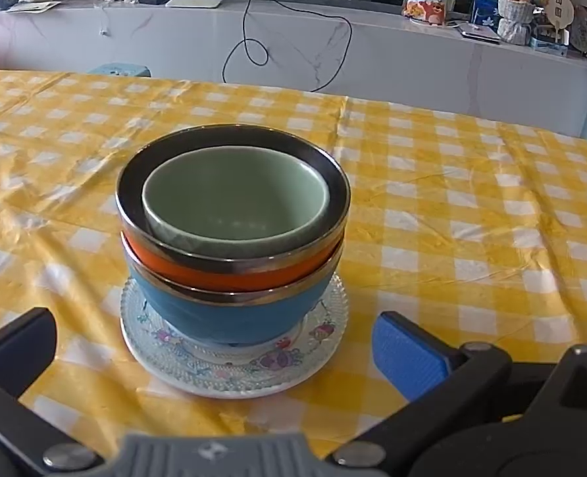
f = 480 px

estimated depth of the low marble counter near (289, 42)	158.7 cm
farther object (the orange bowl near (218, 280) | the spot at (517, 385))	The orange bowl near (218, 280)
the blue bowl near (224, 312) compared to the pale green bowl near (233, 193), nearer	The blue bowl
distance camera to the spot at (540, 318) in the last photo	34.9 cm
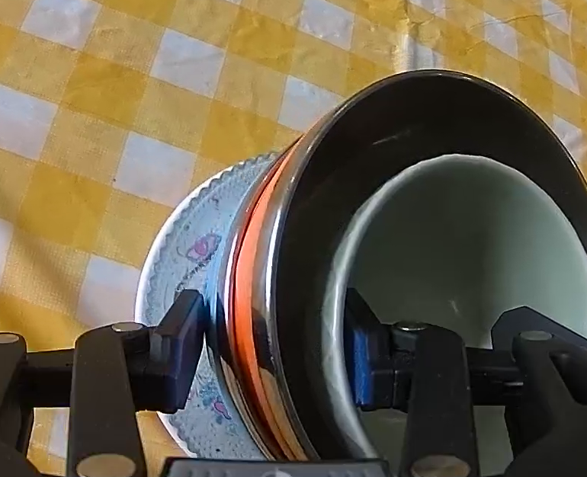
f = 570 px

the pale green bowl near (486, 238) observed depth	15.9 cm
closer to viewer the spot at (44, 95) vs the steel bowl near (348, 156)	The steel bowl near (348, 156)
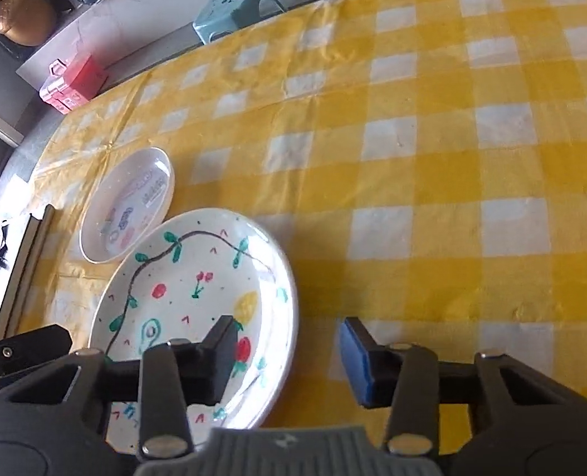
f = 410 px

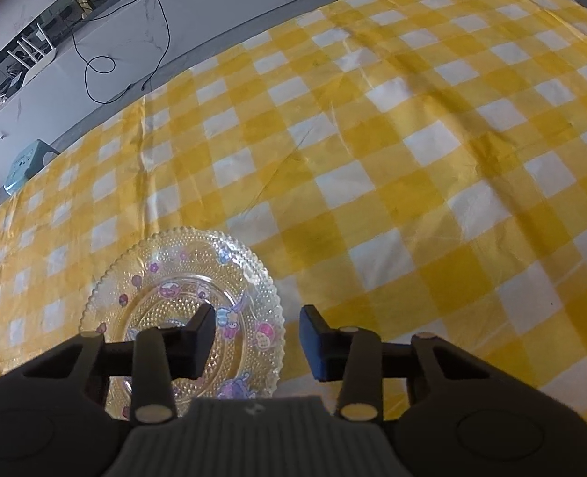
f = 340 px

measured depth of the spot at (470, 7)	26.6 cm
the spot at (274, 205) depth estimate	22.3 cm
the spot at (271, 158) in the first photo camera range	28.6 cm
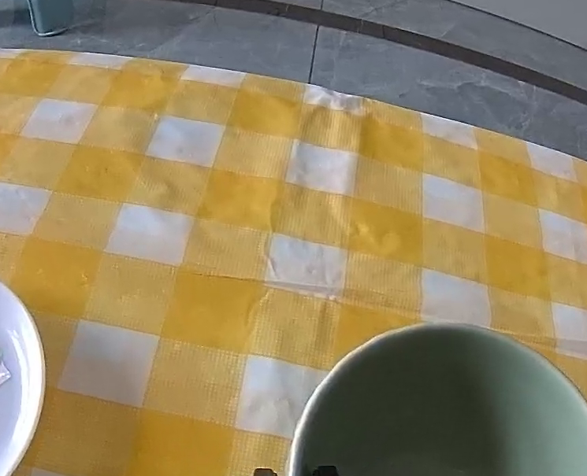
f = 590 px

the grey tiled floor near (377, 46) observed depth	105.9 cm
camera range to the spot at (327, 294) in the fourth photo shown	18.5 cm
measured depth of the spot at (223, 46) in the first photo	162.5 cm
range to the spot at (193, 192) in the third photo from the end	27.0 cm
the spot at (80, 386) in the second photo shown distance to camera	8.2 cm
